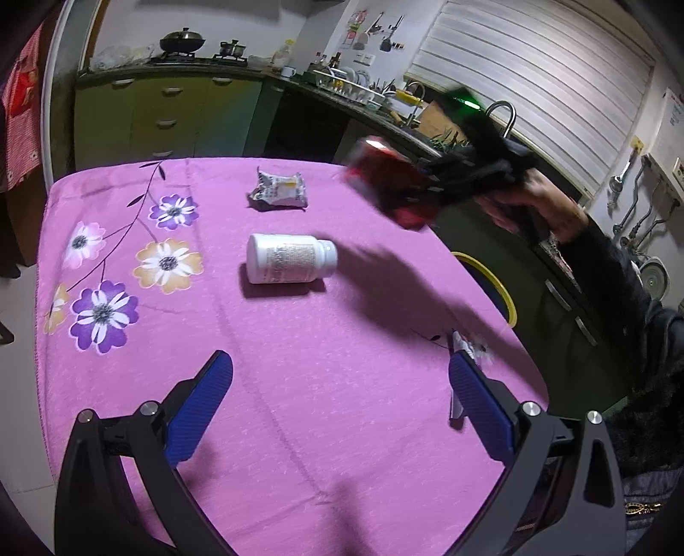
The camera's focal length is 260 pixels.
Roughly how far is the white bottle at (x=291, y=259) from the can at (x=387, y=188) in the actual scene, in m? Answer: 0.125 m.
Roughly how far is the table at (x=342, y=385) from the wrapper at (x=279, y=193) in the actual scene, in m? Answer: 0.253 m.
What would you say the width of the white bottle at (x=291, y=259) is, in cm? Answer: 4.5 cm.
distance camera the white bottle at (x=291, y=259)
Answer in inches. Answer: 9.3 in.
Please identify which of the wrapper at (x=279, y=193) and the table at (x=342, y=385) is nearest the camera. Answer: The table.
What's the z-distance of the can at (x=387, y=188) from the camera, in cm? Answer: 26.3 cm.
